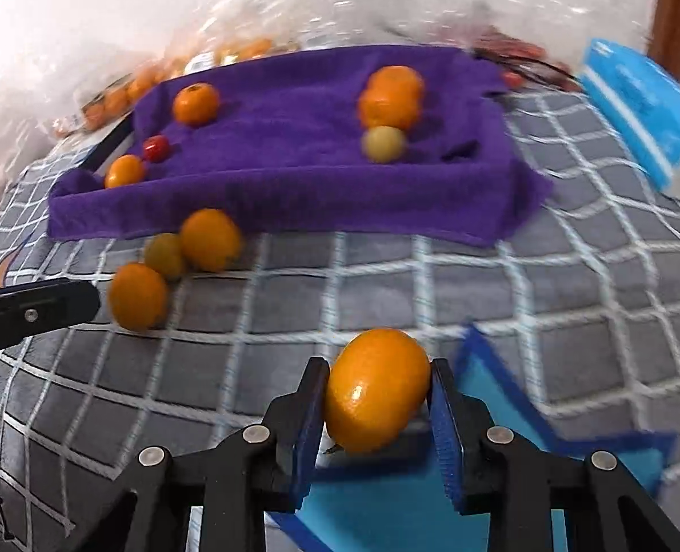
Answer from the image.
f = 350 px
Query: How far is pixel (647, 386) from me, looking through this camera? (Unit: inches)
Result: 3.9
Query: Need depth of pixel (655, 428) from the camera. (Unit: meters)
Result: 0.089
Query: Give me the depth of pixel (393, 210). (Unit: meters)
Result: 0.167
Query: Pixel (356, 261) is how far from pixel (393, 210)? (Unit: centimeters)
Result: 3.1
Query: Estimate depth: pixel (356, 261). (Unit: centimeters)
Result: 17.3
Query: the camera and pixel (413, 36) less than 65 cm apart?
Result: yes
